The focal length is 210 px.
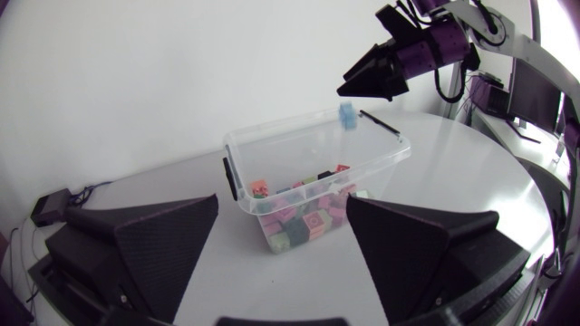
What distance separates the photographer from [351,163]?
452mm

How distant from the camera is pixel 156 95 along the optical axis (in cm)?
48.5

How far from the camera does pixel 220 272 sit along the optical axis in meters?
0.306

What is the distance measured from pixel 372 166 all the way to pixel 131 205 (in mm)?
581

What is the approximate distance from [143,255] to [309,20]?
2.200 ft

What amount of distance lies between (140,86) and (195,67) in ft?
0.545

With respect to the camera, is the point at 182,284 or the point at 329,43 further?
the point at 329,43

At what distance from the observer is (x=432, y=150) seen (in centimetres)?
55.9

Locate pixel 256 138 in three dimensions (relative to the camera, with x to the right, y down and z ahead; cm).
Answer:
(-4.5, -1.8, 37.4)

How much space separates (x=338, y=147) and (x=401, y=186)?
19.9 centimetres

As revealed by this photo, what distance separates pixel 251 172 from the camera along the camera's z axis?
15.80 inches

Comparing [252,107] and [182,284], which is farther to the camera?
[252,107]

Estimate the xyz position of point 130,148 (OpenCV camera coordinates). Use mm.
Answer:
(-470, 4, 518)

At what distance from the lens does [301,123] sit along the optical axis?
1.310ft

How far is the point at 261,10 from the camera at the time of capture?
0.482 meters

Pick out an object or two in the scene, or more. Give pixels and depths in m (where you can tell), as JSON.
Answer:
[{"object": "container", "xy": [308, 128], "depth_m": 0.411}, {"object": "blue brick", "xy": [346, 116]}, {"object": "small black box", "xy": [50, 207]}]

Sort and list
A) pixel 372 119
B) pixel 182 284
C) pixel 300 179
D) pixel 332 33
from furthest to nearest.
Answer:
pixel 332 33 > pixel 300 179 > pixel 372 119 > pixel 182 284

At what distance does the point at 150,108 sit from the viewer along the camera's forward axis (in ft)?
1.622
